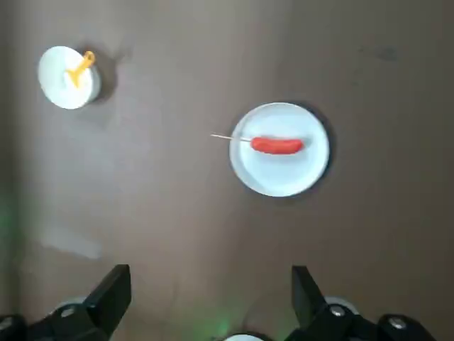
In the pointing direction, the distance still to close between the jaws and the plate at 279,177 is 40.2cm.
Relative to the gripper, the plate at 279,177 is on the right.
